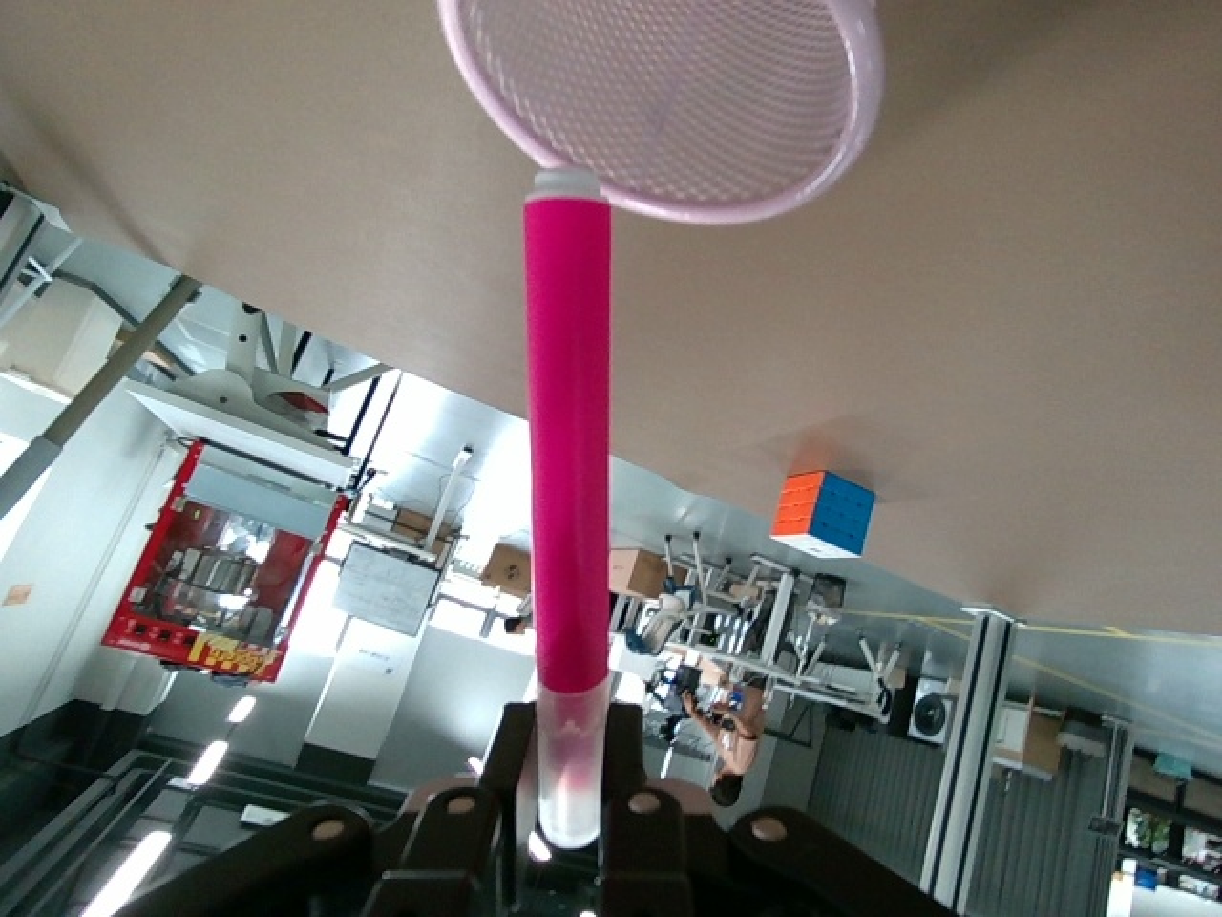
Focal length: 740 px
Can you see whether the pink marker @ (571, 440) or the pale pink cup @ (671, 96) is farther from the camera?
It would be the pale pink cup.

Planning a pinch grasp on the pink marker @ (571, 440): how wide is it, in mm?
Close to 14 mm.

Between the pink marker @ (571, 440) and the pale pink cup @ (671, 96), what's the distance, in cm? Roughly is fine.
Best guess: 11 cm.

